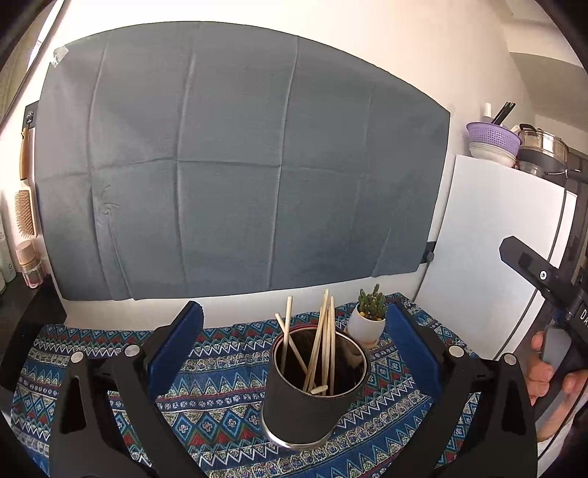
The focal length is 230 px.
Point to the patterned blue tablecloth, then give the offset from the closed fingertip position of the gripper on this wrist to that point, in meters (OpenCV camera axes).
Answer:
(220, 371), offset (-0.123, 0.190, 0.194)

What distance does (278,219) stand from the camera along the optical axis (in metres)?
0.486

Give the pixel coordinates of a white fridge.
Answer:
(488,257)

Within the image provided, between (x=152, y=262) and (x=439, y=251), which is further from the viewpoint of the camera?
(x=439, y=251)

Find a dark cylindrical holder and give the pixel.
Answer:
[314,389]

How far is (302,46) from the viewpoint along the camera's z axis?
0.348 meters

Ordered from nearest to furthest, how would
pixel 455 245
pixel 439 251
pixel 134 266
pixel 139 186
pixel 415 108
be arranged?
pixel 139 186 → pixel 134 266 → pixel 415 108 → pixel 455 245 → pixel 439 251

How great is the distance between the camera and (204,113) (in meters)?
0.346

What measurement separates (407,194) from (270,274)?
458 millimetres

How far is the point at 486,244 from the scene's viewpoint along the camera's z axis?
56.3 centimetres

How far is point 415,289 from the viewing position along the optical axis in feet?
2.719

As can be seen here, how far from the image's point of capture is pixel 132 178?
0.338 m

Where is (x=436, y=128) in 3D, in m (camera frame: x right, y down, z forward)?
(0.465, -0.361, 0.565)

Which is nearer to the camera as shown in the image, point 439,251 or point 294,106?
point 294,106

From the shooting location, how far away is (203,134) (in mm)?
361

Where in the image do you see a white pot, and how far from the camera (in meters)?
(367, 323), 0.402 meters

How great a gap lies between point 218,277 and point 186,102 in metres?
0.375

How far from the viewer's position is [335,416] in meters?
0.186

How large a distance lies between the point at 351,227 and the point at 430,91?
0.526 m

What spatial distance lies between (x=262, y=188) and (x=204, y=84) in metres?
0.242

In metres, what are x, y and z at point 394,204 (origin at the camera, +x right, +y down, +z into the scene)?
(0.292, -0.101, 0.604)
